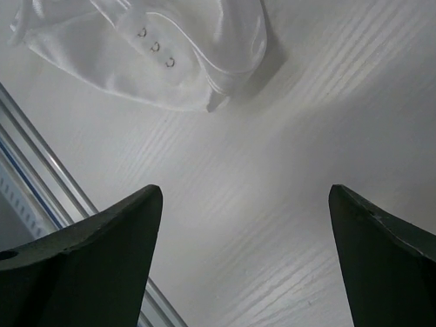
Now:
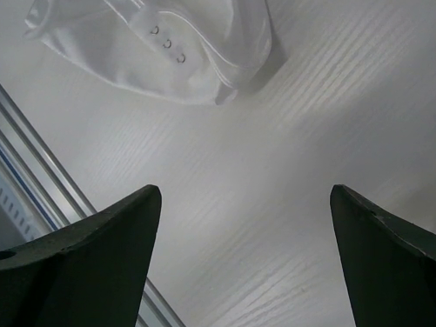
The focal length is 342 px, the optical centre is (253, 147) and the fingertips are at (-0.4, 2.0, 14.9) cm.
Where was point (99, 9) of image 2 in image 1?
[86, 11]
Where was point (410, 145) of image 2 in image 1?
[423, 152]
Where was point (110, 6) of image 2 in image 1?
[96, 8]
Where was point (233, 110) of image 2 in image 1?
[229, 116]
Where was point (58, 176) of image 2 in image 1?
[64, 180]
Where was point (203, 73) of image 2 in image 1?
[193, 78]
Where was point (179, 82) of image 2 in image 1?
[169, 87]
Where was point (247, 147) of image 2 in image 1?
[245, 154]
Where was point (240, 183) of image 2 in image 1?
[241, 190]
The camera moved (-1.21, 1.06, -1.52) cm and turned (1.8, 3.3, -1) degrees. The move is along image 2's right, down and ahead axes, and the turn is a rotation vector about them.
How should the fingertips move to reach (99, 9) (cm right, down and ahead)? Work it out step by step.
Match in image 1: (86, 11)
Lens distortion: small
With the camera's turn undone = (86, 11) rotated by (-1.8, -3.3, 1) degrees = (66, 16)
Parallax in x = 66 - 99 = -33 px
Pixels from centre = 66 - 253 = -187 px
Depth = (focal length × move right - pixels from centre × move ahead) / parallax = (342 × (-1.21) - (-187) × (-1.52)) / (-33) = (-413.82 - 284.24) / (-33) = -698.06 / (-33) = 21.2 cm
Right of the camera ≈ -9.6 cm
Down from the camera ≈ -8.7 cm
Offset = (right, down, depth) - fingertips = (-9.6, -8.7, 21.2) - (-0.4, 2.0, 14.9) = (-9.2, -10.7, 6.3) cm
If I closed now, would that point be between the fingertips? no
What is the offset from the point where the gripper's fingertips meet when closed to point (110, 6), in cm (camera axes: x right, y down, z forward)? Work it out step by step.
Match in image 1: (96, 8)
Lens distortion: small
With the camera's turn undone = (96, 8) rotated by (-1.8, -3.3, 1) degrees = (76, 14)
Parallax in x = 76 - 110 = -34 px
Pixels from centre = 76 - 253 = -177 px
Depth = (focal length × move right - pixels from centre × move ahead) / parallax = (342 × (-1.21) - (-177) × (-1.52)) / (-34) = (-413.82 - 269.04) / (-34) = -682.86 / (-34) = 20.1 cm
Right of the camera = (x - centre x) × depth / focal length = (110 - 253) × 20.1 / 342 = -8.4 cm
Down from the camera = (y - centre y) × depth / focal length = (6 - 147) × 20.1 / 342 = -8.3 cm
Offset = (right, down, depth) - fingertips = (-8.4, -8.3, 20.1) - (-0.4, 2.0, 14.9) = (-8.0, -10.3, 5.2) cm
If I closed now, would that point be between the fingertips? no
